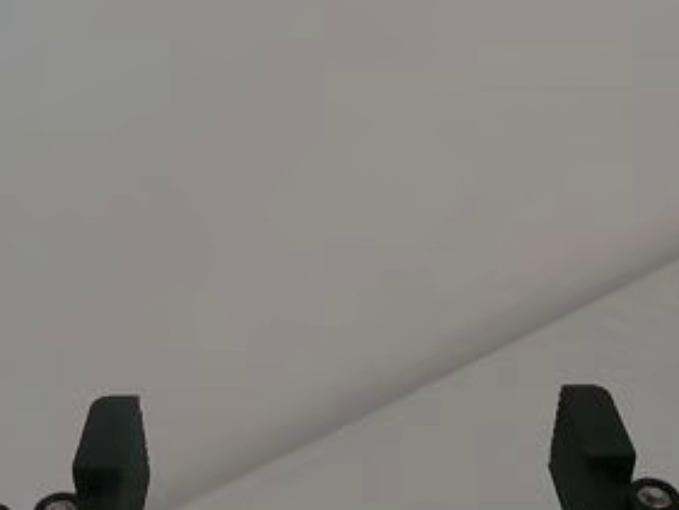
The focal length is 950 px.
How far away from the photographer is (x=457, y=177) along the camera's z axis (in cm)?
40.2

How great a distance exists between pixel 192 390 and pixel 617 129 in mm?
225

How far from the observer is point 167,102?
1.079ft

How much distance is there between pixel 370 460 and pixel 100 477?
0.207 meters

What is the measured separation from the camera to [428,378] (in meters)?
0.410

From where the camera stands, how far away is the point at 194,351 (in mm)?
361

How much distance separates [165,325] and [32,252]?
0.189ft

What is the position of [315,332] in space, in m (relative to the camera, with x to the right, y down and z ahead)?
(-0.010, 0.032, 0.386)

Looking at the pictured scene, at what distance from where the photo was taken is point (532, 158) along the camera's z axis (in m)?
0.419

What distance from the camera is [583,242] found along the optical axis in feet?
1.451

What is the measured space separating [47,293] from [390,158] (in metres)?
0.143

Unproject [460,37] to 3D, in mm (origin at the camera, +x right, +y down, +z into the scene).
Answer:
(48, -85, 382)

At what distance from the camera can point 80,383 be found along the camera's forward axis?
0.342 m

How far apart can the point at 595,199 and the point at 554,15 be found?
0.089 metres

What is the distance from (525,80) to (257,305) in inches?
5.81

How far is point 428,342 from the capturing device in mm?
413

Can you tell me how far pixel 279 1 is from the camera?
1.113ft

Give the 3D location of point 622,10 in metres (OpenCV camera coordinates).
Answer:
(0.122, -0.105, 0.419)
